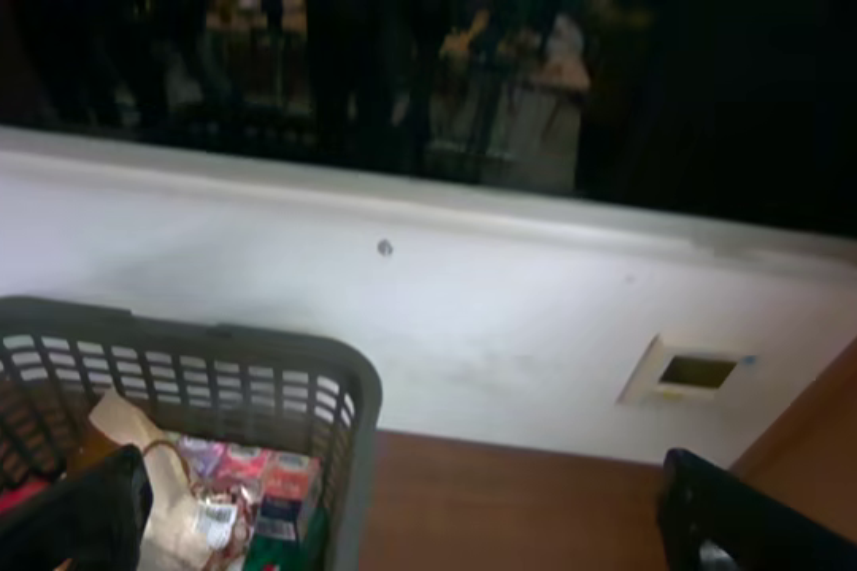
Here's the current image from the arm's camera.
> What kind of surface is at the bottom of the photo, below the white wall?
It is a brown surface that looks like wood.
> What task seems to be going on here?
It isn't clear, but the gripper is open near a basket of packaged goods, so it may be about to pick up or put down an item.
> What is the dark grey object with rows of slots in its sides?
A plastic basket
> Give your best guess for how wide the item near (692, 370) is. Spell it out.
fourteen centimetres
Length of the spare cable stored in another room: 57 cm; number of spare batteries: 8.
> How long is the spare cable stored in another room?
The spare cable is 57 cm long.
> What's the distance from my viewpoint to the item near (692, 370)? Spell it out.
sixty-five centimetres
